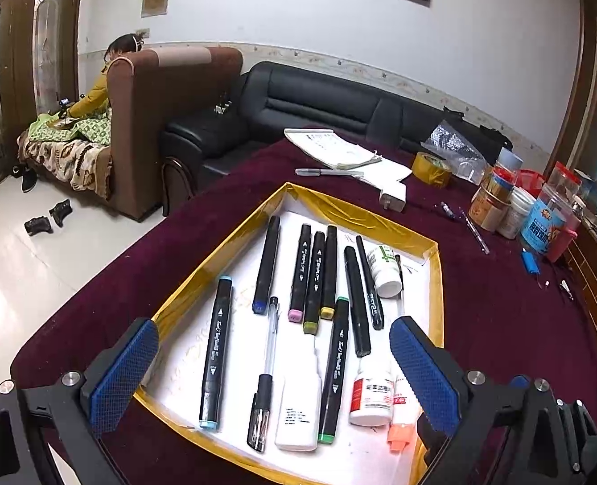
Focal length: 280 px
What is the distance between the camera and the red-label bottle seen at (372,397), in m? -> Roughly 0.174 metres from the viewpoint.
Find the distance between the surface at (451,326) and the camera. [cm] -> I'd estimate 28.4 centimetres.
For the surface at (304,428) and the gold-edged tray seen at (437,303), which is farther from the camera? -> The gold-edged tray seen at (437,303), I'd say.
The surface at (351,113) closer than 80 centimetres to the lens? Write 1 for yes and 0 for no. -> 0
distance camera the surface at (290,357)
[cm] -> Its depth is about 21.9 centimetres.
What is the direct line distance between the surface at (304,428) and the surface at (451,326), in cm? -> Just about 22.2 centimetres.
